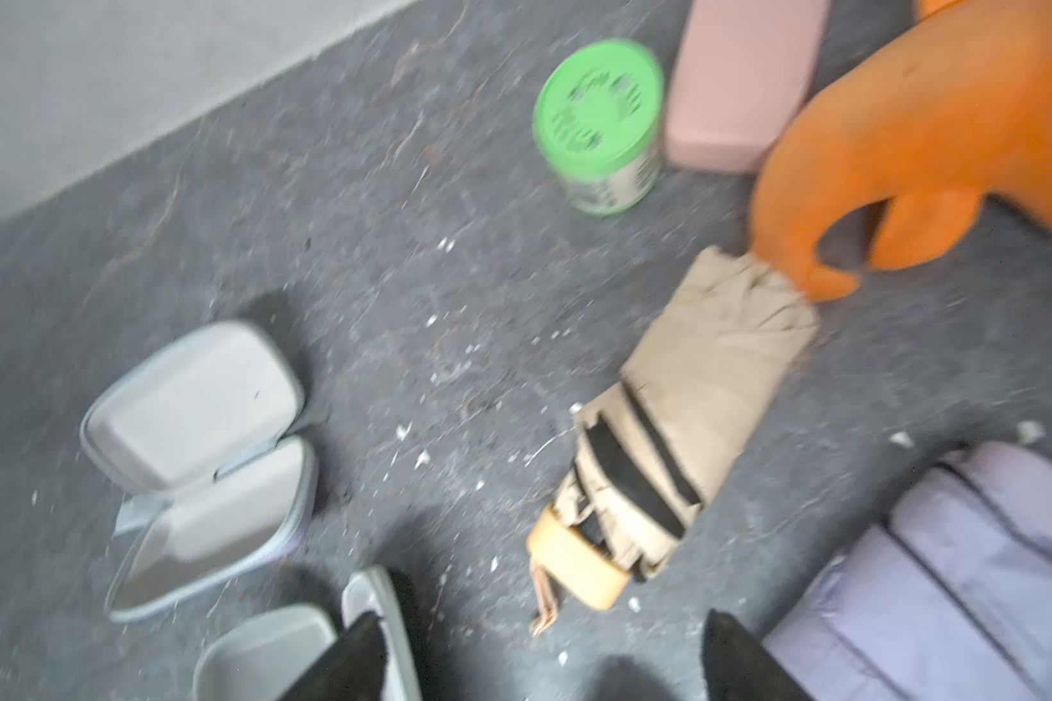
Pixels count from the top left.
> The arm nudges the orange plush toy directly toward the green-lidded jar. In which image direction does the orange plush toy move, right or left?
left
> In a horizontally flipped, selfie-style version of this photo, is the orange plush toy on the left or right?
left
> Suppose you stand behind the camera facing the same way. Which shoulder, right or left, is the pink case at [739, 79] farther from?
left
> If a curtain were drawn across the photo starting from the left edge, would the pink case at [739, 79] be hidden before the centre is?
no
